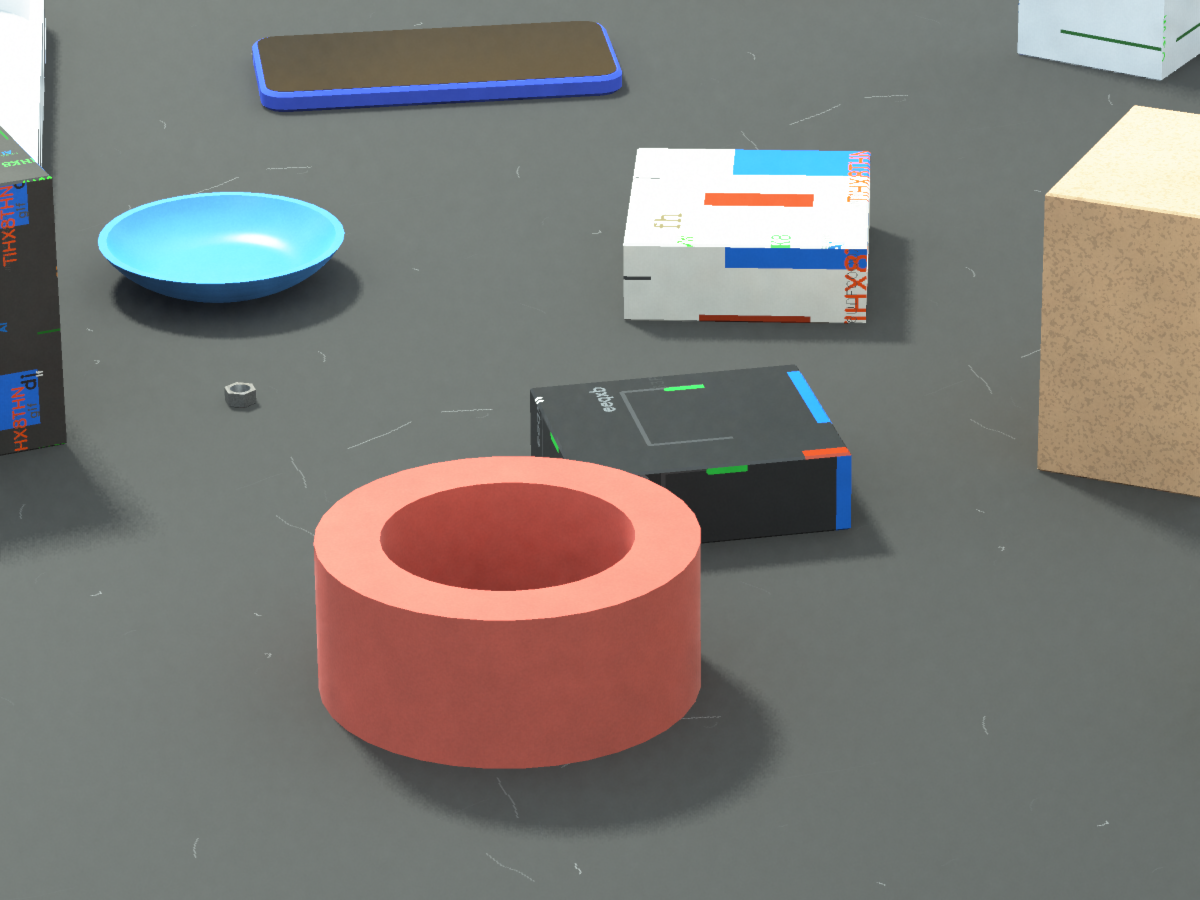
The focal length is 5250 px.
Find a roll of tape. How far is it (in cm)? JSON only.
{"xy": [508, 648], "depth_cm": 151.1}
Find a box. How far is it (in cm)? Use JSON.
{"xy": [748, 236], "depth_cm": 182.6}
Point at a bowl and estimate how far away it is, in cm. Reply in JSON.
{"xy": [221, 245], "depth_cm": 189.0}
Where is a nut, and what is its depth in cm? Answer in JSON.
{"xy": [240, 395], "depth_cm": 176.5}
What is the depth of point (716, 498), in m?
1.660
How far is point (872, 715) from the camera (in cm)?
155.6
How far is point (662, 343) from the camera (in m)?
1.815
